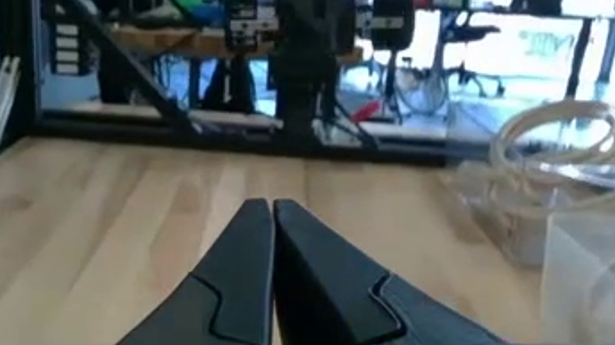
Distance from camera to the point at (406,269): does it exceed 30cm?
yes
